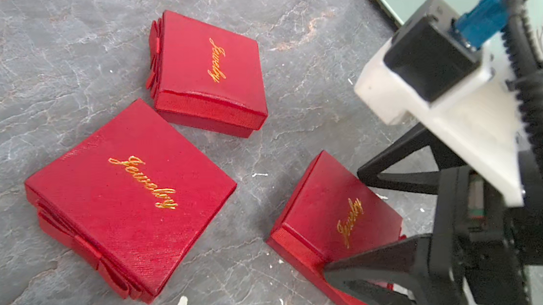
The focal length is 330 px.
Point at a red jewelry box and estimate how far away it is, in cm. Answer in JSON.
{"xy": [205, 87], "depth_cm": 24.2}
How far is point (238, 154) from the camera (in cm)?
27.4
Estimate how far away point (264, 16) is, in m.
0.394
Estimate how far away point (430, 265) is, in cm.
14.7
